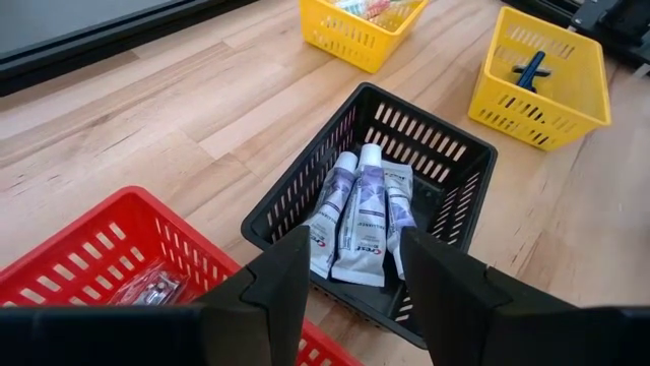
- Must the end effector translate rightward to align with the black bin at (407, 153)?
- yes
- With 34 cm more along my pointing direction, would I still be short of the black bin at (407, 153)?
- no
